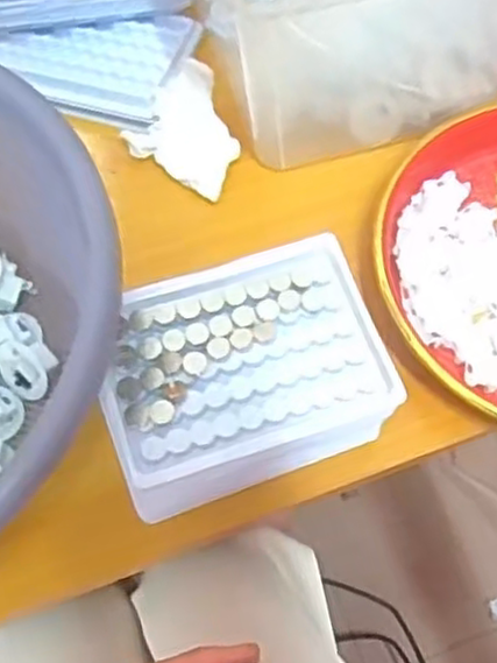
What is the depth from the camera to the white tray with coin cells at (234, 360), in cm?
40.1
